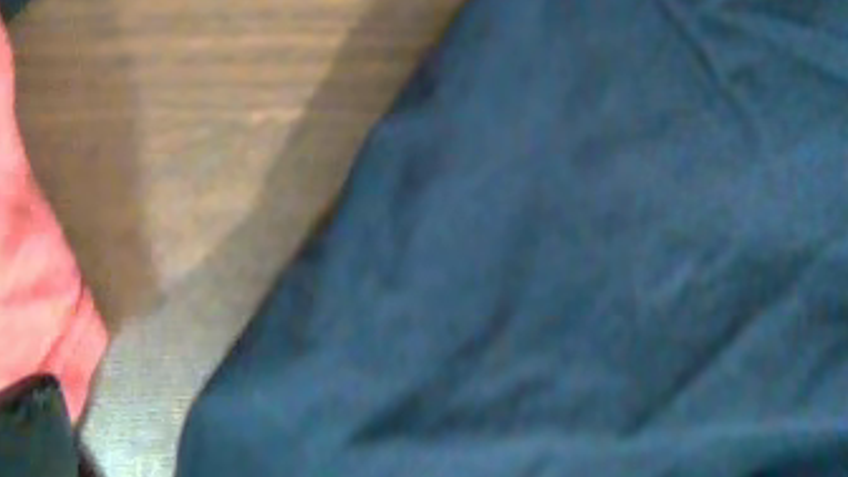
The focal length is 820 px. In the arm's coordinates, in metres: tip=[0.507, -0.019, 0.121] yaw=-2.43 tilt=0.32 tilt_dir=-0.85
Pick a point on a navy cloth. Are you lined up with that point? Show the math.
Navy cloth: at (831, 124)
Going straight down, the gripper lands at: (474, 184)
Gap right in the image ≈ 0.097 m
Gap up in the image ≈ 0.016 m
Image right, in the arm's axes = (cos(yaw), sin(yaw)) = (cos(-2.43), sin(-2.43)) = (-0.757, -0.653)
Image up, in the arm's axes = (-sin(yaw), cos(yaw)) = (0.653, -0.757)
Move = gap right × image right + gap up × image up = 0.097 × (-0.757, -0.653) + 0.016 × (0.653, -0.757) = (-0.063, -0.075) m
New position = tip + move = (0.507, -0.019) + (-0.063, -0.075) = (0.444, -0.094) m
Length of the move = √((-0.063)² + (-0.075)²) = 0.098 m
Lined up (within 0.02 m)? 0.098 ≥ 0.02, so no
